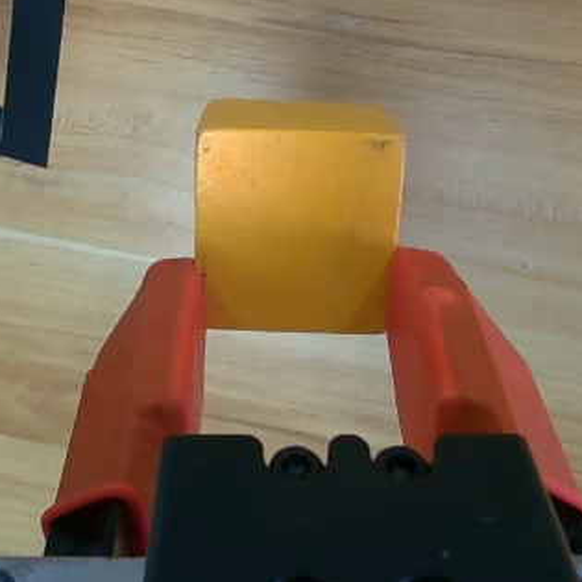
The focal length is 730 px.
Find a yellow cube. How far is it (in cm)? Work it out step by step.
Position in the image: (296, 176)
Opposite edges: (294, 329), (302, 102)
Span in the image = √((302 - 294)² + (329 - 102)²) = 227 px
Real span ≈ 4.8 cm
Distance from the camera = focal length · real span / span in the image = 730 · 4.8 / 227 = 15.4 cm
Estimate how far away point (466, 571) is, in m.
0.068
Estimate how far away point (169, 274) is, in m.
0.140
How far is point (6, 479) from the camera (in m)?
0.316
